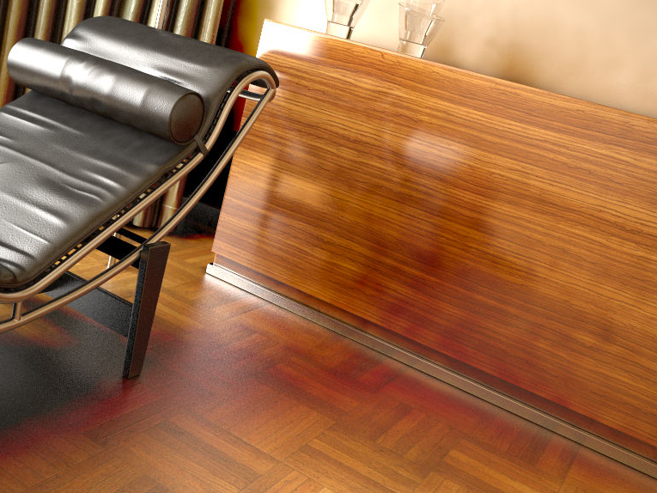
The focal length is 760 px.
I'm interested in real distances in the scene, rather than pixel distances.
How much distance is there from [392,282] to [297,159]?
1.63ft

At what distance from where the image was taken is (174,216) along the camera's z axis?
71.7 inches

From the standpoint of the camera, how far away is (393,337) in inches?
93.5

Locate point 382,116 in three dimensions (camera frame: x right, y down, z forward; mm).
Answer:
(163, -392, 2268)

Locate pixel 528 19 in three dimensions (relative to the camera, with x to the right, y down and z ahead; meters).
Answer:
(0.66, -0.75, 2.45)

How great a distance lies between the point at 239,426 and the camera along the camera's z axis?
1767mm

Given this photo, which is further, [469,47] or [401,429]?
[469,47]

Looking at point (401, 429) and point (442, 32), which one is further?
point (442, 32)

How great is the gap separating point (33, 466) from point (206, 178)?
2.52ft

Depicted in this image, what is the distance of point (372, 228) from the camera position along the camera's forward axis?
2.33m

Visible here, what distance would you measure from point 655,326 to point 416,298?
2.17ft

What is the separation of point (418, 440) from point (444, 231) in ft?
2.02

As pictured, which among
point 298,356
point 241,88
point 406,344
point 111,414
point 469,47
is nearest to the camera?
point 111,414

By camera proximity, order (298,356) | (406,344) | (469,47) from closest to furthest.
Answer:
(298,356), (406,344), (469,47)

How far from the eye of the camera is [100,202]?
5.36ft

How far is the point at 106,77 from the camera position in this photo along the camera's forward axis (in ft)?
5.81

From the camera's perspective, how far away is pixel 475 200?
2167 mm

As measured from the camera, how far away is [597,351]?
6.78ft

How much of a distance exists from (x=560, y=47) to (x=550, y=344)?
0.97 meters

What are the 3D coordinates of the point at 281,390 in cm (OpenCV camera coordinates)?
(-12, 37, 199)

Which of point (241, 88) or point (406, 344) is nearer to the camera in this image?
point (241, 88)

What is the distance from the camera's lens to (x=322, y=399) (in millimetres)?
1994

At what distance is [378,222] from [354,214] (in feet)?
0.27
